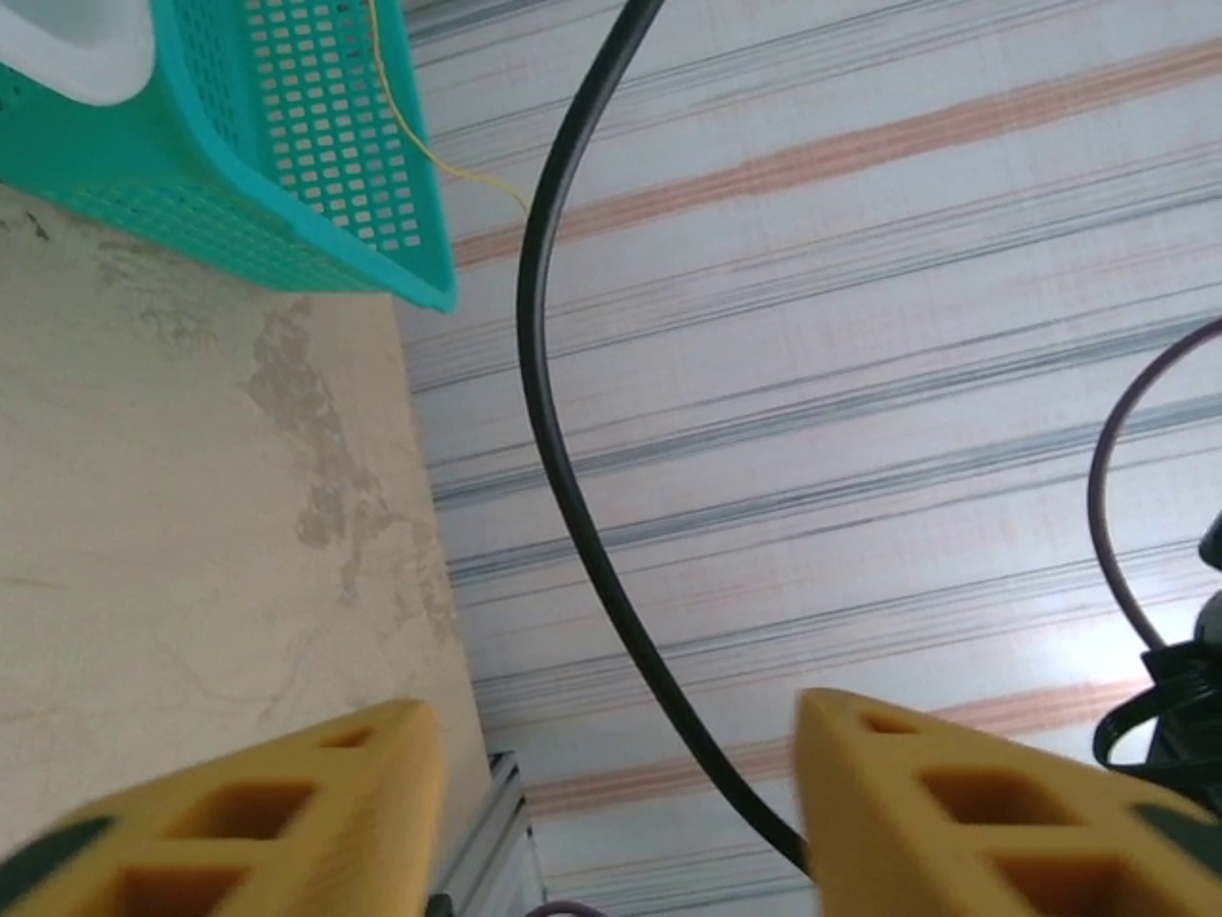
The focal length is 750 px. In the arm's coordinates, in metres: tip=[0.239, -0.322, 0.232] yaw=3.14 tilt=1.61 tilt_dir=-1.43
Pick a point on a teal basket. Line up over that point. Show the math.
Teal basket: at (350, 211)
Where the gripper would land: left of the picture
Offset right in the picture ≈ -0.106 m, ignoring height (the point only appears right of the landing spot because of the viewpoint)
Offset up in the picture ≈ 0.410 m
Picture right, in the arm's axes = (cos(yaw), sin(yaw)) = (cos(3.14), sin(3.14)) = (-1.000, 0.002)
Picture up, in the arm's axes = (-sin(yaw), cos(yaw)) = (-0.002, -1.000)
Move = offset right × picture right + offset up × picture up = -0.106 × (-1.000, 0.002) + 0.410 × (-0.002, -1.000) = (0.105, -0.410) m
New position = tip + move = (0.239, -0.322) + (0.105, -0.410) = (0.344, -0.732) m
Length of the move = √(0.105² + (-0.410)²) = 0.423 m
Lined up before moving (within 0.02 m)? 0.423 ≥ 0.02, so no
